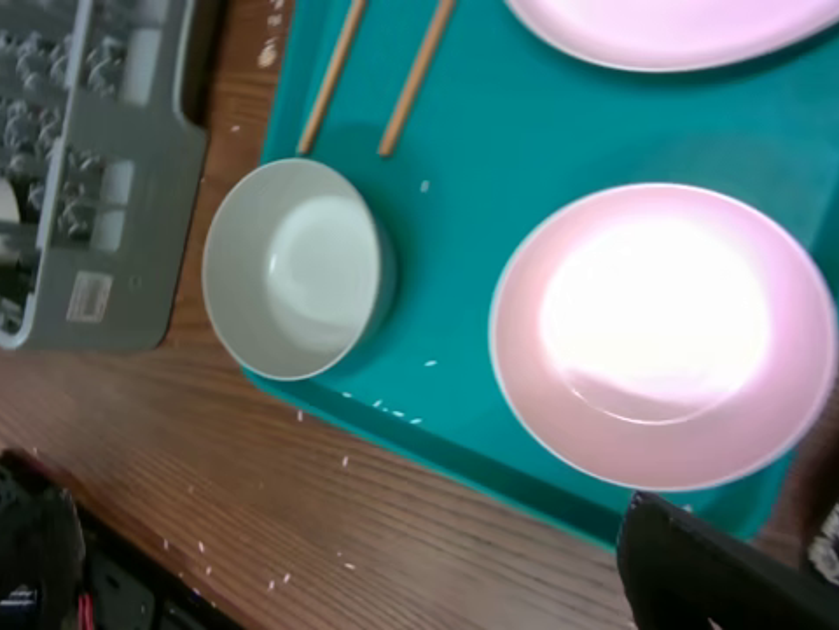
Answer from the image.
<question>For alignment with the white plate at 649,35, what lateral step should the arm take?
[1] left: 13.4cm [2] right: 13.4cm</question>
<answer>[2] right: 13.4cm</answer>
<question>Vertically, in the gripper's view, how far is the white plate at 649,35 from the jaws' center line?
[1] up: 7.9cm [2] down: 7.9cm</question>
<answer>[1] up: 7.9cm</answer>
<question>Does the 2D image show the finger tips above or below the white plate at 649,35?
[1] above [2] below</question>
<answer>[2] below</answer>
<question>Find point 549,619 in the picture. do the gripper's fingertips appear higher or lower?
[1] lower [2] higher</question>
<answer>[2] higher</answer>
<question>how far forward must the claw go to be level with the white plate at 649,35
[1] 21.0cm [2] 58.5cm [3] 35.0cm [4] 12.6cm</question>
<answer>[1] 21.0cm</answer>
